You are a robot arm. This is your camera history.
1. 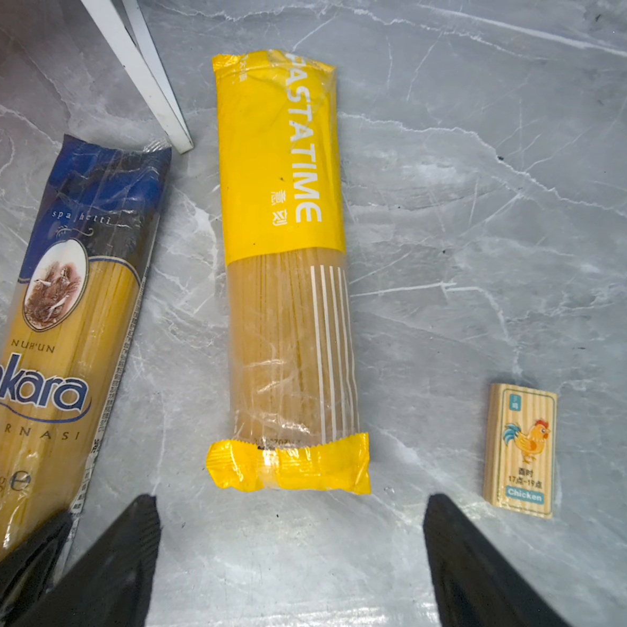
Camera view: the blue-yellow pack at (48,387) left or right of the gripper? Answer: left
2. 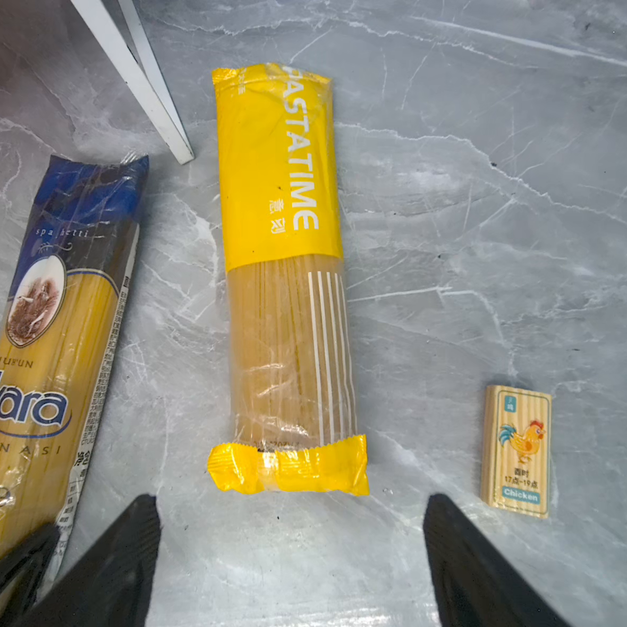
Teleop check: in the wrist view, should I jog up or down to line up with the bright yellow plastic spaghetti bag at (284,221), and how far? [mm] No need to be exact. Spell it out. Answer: thirty-three millimetres up
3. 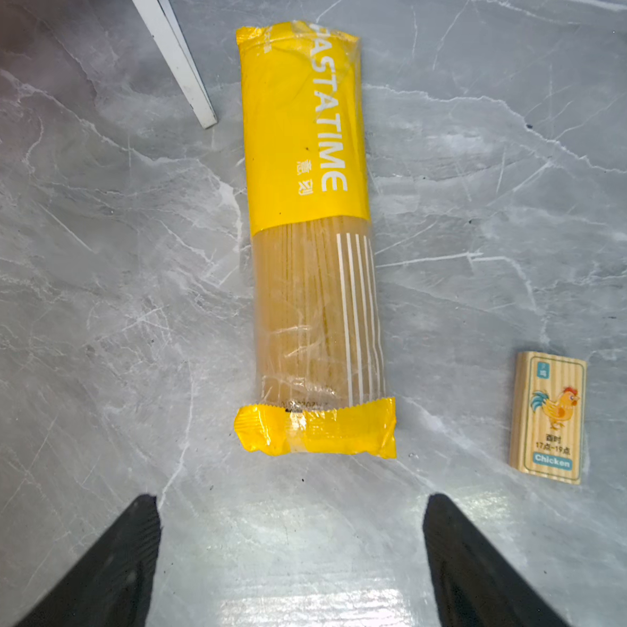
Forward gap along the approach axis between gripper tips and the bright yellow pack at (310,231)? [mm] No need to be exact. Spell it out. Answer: one hundred forty-three millimetres
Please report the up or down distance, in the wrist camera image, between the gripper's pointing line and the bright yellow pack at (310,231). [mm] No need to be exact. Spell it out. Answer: thirty-one millimetres up
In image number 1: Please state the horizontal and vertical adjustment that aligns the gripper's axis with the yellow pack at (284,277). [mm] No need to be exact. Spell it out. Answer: five millimetres to the left, then ten millimetres up
